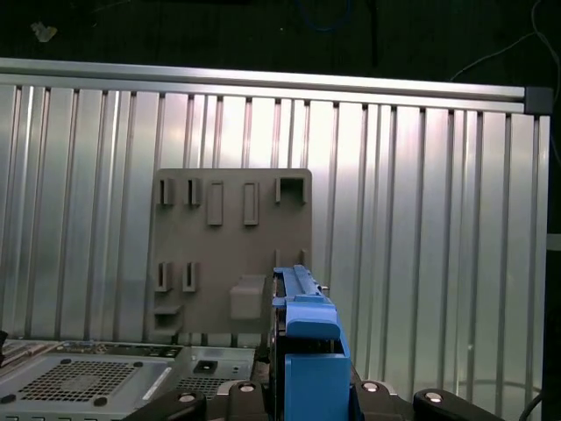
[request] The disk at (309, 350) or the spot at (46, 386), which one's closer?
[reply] the disk at (309, 350)
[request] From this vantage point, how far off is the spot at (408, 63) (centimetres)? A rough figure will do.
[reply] 127 cm
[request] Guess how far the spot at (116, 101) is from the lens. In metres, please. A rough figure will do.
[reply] 0.47 m
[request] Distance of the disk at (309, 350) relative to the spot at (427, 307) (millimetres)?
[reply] 403 mm
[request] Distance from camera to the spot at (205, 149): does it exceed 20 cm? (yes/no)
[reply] yes
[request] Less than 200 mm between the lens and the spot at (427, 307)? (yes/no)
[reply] no
